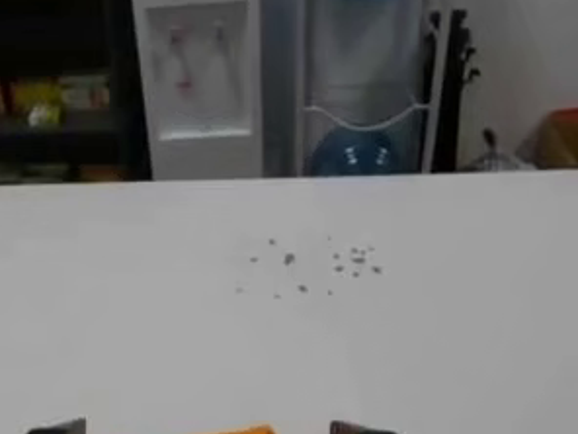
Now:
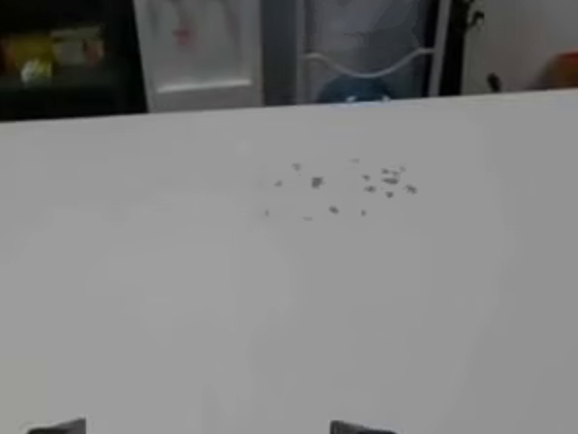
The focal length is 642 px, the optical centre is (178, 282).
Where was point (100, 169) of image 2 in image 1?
[90, 237]
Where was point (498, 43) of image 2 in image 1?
[495, 98]
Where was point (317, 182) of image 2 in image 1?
[290, 259]
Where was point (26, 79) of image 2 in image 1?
[33, 123]
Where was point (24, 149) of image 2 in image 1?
[20, 214]
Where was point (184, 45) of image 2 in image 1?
[186, 96]
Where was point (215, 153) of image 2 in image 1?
[200, 225]
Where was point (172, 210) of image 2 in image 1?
[155, 283]
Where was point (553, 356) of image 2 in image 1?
out of view
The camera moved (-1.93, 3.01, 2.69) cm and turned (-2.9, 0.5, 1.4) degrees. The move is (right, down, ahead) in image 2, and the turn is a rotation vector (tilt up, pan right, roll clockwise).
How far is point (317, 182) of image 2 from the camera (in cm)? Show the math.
In image 1: (290, 259)
Lens distortion: small
Corrected for the turn = (290, 259) rotated by (2.9, -0.5, -1.4) degrees = (284, 224)
Shift in y = 224 − 182 = 42 px
Pixels from centre = 224 − 282 = -58 px
Depth = (focal length × move down − pixels from centre × move ahead) / shift = (642 × 3.01 − (-58) × 2.69) / 42 = (1932.42 − (-156.02)) / 42 = 2088.44 / 42 = 49.7 cm
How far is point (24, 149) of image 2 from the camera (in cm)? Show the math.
In image 1: (20, 214)
Lens distortion: small
Corrected for the turn = (20, 214) rotated by (2.9, -0.5, -1.4) degrees = (11, 185)
Shift in y = 185 − 149 = 36 px
Pixels from centre = 185 − 282 = -97 px
Depth = (focal length × move down − pixels from centre × move ahead) / shift = (642 × 3.01 − (-97) × 2.69) / 36 = (1932.42 − (-260.93)) / 36 = 2193.35 / 36 = 60.9 cm
